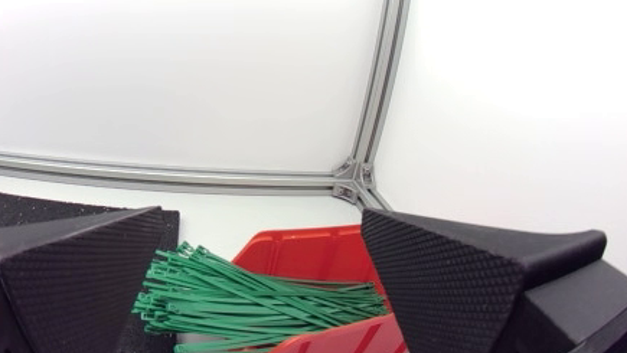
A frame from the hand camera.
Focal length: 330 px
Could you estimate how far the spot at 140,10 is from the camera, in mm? 452 millimeters.
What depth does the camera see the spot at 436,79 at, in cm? 50.8 centimeters.
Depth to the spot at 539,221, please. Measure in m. 0.328 meters.
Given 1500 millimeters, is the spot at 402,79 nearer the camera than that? Yes.
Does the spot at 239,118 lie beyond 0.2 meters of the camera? Yes.
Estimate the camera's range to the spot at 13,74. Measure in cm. 41.0 centimeters.
